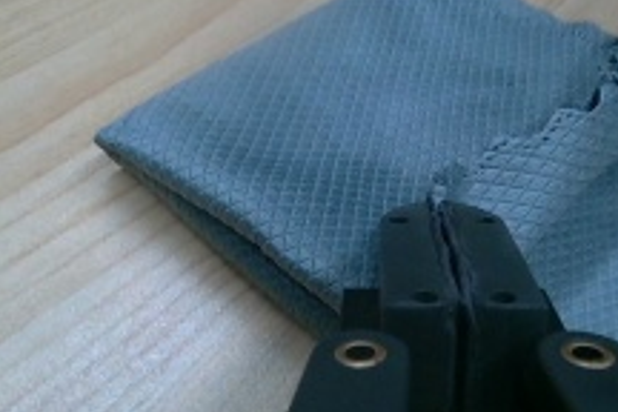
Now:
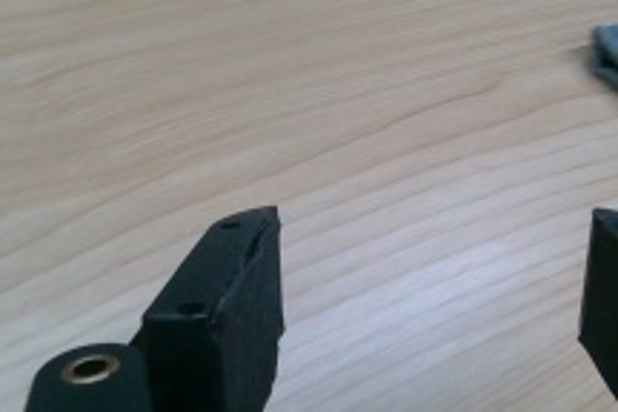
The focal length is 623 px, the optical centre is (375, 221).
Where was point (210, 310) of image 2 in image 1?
on the gripper
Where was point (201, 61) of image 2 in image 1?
out of view
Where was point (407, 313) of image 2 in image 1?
out of view
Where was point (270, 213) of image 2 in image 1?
out of view
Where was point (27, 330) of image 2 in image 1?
out of view
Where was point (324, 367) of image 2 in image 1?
out of view
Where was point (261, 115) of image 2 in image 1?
out of view
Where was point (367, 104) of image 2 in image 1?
out of view
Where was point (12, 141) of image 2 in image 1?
out of view
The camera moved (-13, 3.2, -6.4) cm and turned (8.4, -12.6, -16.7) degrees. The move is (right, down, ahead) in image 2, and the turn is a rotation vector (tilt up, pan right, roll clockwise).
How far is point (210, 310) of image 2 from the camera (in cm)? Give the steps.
In image 1: it moves with the camera, so can't triangulate
Depth by eye ≈ 7.0 cm
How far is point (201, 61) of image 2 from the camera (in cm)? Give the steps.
In image 1: out of view, so can't triangulate
Depth by eye ≈ 19.7 cm
